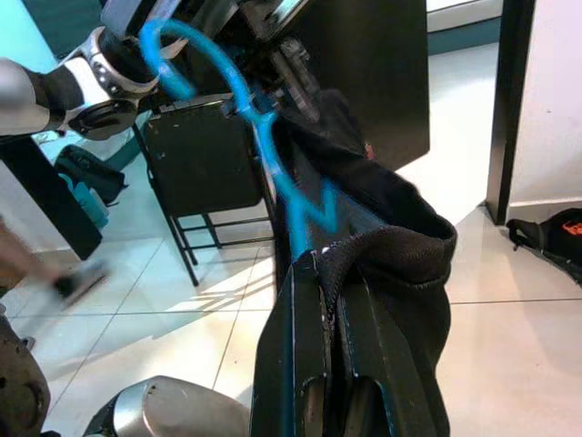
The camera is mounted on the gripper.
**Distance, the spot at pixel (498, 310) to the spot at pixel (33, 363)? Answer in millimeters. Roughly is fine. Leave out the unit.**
1066

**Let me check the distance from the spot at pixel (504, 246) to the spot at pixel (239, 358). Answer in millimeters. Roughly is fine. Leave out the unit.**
902

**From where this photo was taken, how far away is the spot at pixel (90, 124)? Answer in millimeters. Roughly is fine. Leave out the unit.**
347

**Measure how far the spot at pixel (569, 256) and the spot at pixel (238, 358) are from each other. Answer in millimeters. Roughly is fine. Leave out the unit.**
995

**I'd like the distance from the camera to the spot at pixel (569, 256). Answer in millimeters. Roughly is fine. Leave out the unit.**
1003

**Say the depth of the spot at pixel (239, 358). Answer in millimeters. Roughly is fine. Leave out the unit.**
1121

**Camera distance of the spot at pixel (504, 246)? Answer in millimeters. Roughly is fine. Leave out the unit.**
1149

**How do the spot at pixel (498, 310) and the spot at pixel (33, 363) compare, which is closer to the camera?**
spot at pixel (33, 363)

